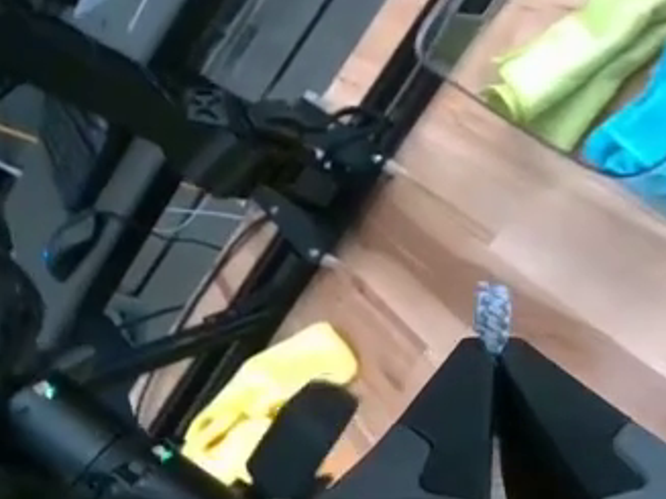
depth of the spot at (113, 15)
[a] 106.8 cm [b] 301.0 cm [c] 505.5 cm [d] 179.3 cm
Answer: a
I need the actual distance from the spot at (113, 15) to the spot at (457, 23), not the on-screen one.
[a] 237.1 cm [b] 124.7 cm [c] 65.6 cm
Answer: c
distance from camera to the spot at (300, 220)?
[a] 64.4 cm [b] 109.0 cm
Answer: a
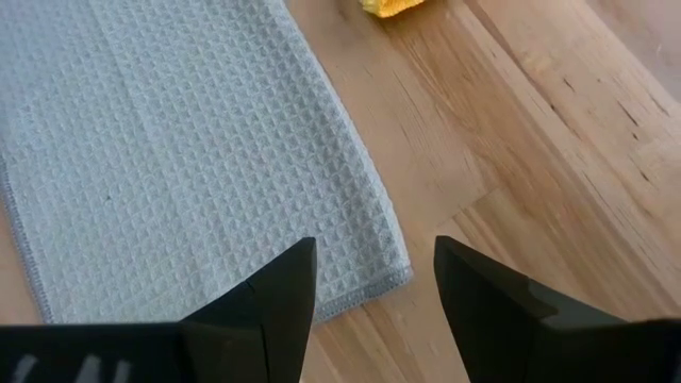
depth of the spot at (282, 336)
[a] 15.0 cm [b] 6.9 cm [c] 32.8 cm
Answer: b
I need the actual distance from the spot at (370, 99) to the spot at (399, 79), not the on-screen one. Give it in cm.
Answer: 1.8 cm
distance from camera to the spot at (370, 99)?
[a] 18.1 cm [b] 12.0 cm [c] 27.2 cm
Answer: a
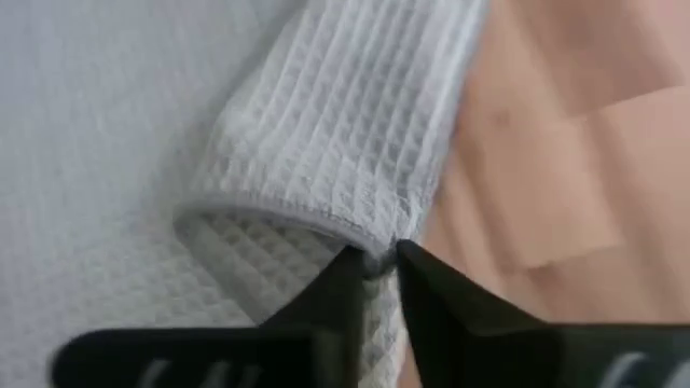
depth of the spot at (435, 188)
[a] 18.4 cm [b] 8.8 cm [c] 26.6 cm [d] 12.7 cm
Answer: d
I need the actual distance from the spot at (440, 225) to the spot at (224, 304), not the on-screen one.
[a] 8.4 cm [b] 4.8 cm
Answer: a
distance from camera to the spot at (566, 273)?
[a] 4.2 cm [b] 20.3 cm [c] 7.1 cm [d] 12.0 cm
Answer: d
